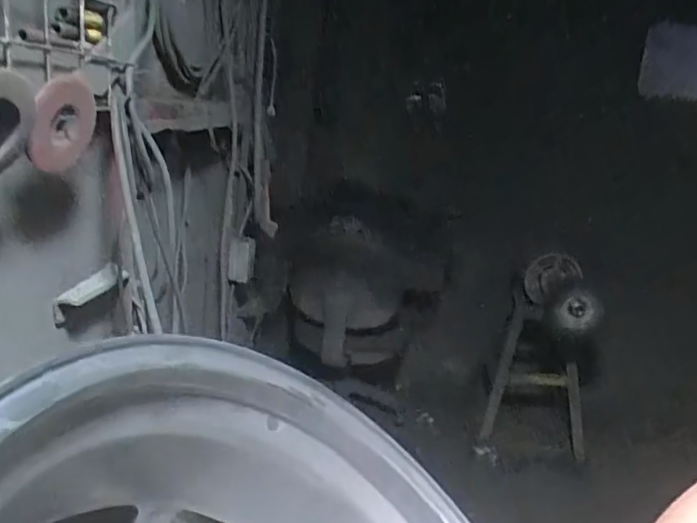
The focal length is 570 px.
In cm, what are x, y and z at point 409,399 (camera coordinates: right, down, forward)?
(22.2, 50.5, 207.3)

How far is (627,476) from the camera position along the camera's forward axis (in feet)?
6.332

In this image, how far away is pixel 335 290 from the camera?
5.824 ft

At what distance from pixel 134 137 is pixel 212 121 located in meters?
0.368

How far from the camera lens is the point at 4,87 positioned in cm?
43.7

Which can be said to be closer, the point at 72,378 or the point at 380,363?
the point at 72,378

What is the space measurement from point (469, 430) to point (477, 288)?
527 millimetres

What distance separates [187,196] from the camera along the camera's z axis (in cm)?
110.6

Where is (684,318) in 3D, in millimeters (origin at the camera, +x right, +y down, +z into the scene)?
(1176, 199, 1988)

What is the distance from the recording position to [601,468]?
6.327ft

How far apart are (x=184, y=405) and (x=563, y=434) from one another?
1.789 meters

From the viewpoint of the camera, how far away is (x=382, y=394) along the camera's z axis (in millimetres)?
2048

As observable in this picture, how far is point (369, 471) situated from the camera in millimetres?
507

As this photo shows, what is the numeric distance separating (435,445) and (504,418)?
0.304 m

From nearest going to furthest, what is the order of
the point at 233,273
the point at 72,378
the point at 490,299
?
the point at 72,378 < the point at 233,273 < the point at 490,299

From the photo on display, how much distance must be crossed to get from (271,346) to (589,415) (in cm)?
112.4

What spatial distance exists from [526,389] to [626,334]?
1.418 ft

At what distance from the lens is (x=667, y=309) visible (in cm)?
199.4

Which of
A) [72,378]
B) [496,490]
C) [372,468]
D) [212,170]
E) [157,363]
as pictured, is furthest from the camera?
[496,490]

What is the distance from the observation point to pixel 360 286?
6.051 feet

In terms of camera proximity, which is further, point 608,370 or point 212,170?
point 608,370

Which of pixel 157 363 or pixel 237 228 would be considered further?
pixel 237 228

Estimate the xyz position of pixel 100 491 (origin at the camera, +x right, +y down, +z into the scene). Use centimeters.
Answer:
(-19.1, 17.7, 43.6)
